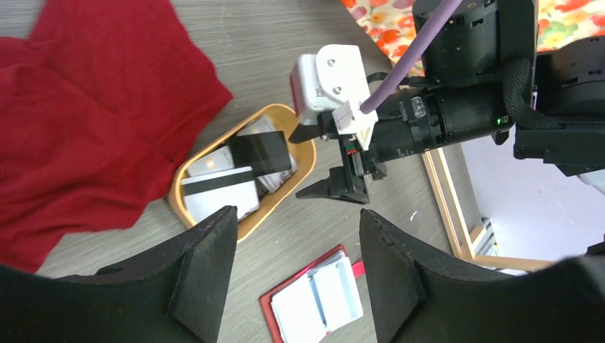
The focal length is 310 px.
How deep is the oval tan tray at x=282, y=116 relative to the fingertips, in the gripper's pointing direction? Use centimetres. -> Roughly 23.6 centimetres.
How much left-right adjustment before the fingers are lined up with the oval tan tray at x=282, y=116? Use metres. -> Should be 0.023 metres left.
